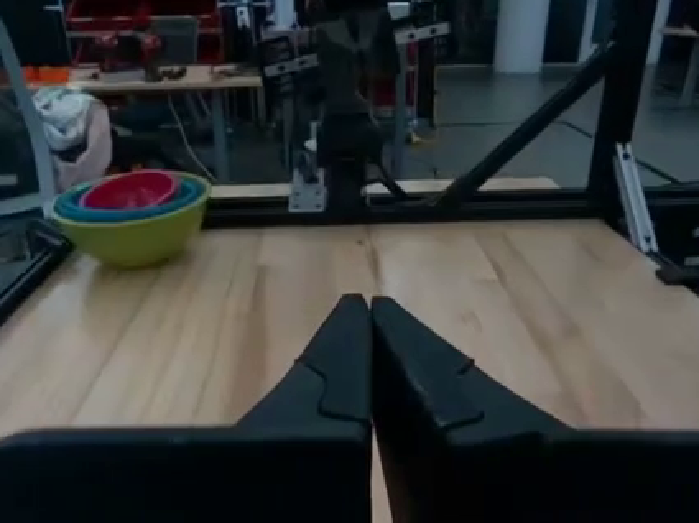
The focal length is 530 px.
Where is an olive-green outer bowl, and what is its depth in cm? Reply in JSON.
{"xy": [140, 236], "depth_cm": 59.1}
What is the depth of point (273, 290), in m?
0.604
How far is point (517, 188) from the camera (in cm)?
82.6
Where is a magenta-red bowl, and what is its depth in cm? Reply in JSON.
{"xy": [132, 191], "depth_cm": 68.8}
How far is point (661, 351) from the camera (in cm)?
48.2
